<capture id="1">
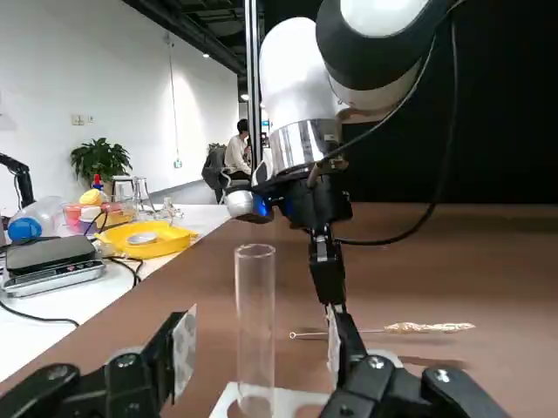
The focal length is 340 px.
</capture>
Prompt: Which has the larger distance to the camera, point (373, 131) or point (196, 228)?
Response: point (196, 228)

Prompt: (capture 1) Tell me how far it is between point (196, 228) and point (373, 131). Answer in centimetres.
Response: 67.4 centimetres

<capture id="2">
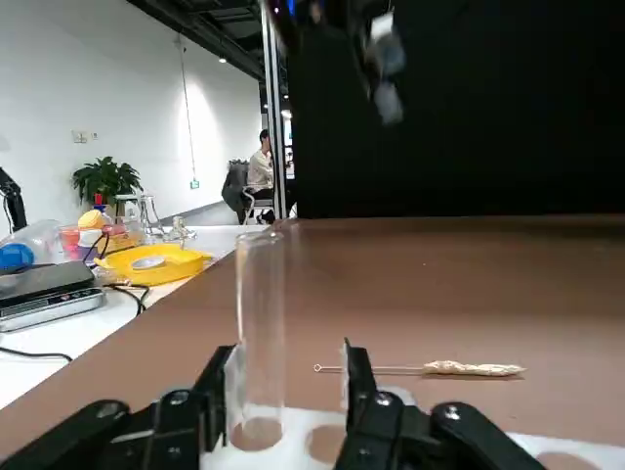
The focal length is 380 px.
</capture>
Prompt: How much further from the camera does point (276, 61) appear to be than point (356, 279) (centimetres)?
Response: 51.3 centimetres

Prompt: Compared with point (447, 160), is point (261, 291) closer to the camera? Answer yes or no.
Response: yes

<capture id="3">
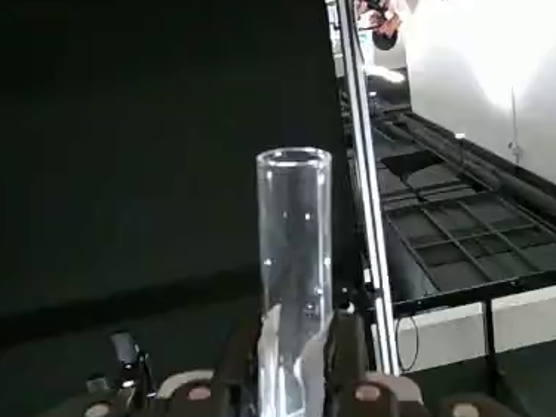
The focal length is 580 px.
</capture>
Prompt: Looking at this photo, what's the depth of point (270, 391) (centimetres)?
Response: 15.0 centimetres

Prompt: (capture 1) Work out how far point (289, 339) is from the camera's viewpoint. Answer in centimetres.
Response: 39.4 centimetres

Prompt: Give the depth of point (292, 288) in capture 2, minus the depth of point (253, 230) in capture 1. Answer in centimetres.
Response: -27.0 centimetres

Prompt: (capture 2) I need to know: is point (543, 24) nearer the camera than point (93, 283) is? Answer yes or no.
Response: no

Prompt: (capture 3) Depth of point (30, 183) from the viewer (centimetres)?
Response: 136.9 centimetres

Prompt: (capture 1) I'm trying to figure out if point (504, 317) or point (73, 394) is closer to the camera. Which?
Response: point (73, 394)

